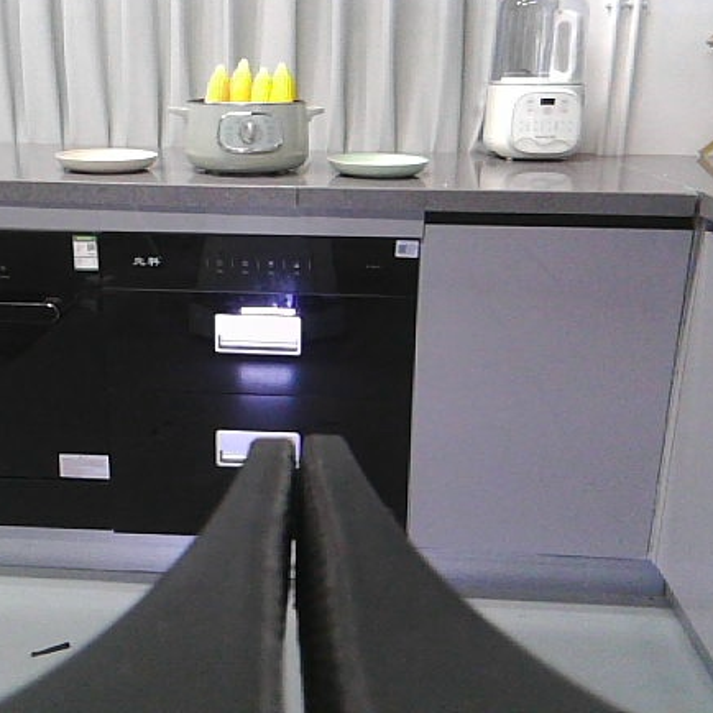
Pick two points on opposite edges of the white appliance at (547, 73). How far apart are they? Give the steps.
True span ≈ 20.3 cm
Opposite edges: (493, 71), (580, 75)
Span in the image = √((580 - 493)² + (75 - 71)²) = 87 px
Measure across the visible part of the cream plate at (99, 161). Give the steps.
True span ≈ 17.5 cm
Opposite edges: (59, 161), (153, 161)
Span in the image = 153 - 59 = 94 px
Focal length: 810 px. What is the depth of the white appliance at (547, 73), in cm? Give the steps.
Distance = focal length × true span / span in the image = 810 × 20.3 / 87 = 189.0 cm
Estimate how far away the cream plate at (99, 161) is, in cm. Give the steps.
Distance = focal length × true span / span in the image = 810 × 17.5 / 94 = 150.8 cm
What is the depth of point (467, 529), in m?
1.611
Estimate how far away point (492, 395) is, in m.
1.522
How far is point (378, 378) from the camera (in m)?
1.530
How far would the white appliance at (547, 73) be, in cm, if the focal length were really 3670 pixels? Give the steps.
Distance = focal length × true span / span in the image = 3670 × 20.3 / 87 = 856.3 cm
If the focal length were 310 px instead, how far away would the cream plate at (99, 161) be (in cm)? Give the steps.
Distance = focal length × true span / span in the image = 310 × 17.5 / 94 = 57.7 cm
